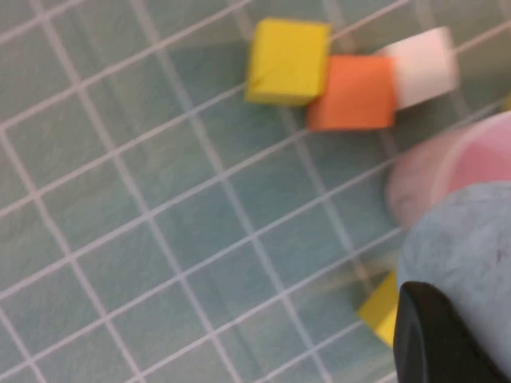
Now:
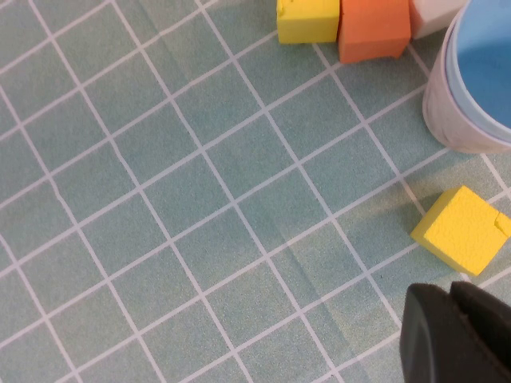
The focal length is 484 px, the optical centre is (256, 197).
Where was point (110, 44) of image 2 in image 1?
[37, 78]
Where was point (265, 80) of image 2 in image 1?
[222, 142]
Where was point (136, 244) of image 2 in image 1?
[67, 320]
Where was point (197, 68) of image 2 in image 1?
[145, 119]
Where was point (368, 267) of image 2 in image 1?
[314, 344]
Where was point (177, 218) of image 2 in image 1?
[117, 291]
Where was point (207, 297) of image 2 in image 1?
[145, 378]
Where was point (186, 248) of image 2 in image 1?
[123, 326]
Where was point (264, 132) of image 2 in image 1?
[219, 199]
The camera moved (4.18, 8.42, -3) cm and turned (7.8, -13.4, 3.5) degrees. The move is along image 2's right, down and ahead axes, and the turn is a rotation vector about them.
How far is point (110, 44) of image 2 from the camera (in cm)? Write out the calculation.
In image 1: (37, 78)
Lens distortion: small
Without the rotation = (37, 78) rotated by (-7.8, 13.4, -3.5) degrees = (161, 161)
Shift in y = 161 - 44 = 117 px
Pixels from centre = 161 - 197 = -36 px
Depth = (focal length * move down - pixels from centre * move ahead) / shift = (484 * 8.42 - (-36) * (-3)) / 117 = (4075.28 - 108) / 117 = 3967.28 / 117 = 33.9 cm
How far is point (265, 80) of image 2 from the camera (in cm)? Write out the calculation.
In image 1: (222, 142)
Lens distortion: small
Without the rotation = (222, 142) rotated by (-7.8, 13.4, -3.5) degrees = (335, 207)
Shift in y = 207 - 80 = 127 px
Pixels from centre = 207 - 197 = 10 px
Depth = (focal length * move down - pixels from centre * move ahead) / shift = (484 * 8.42 - 10 * (-3)) / 127 = (4075.28 - (-30)) / 127 = 4105.28 / 127 = 32.3 cm
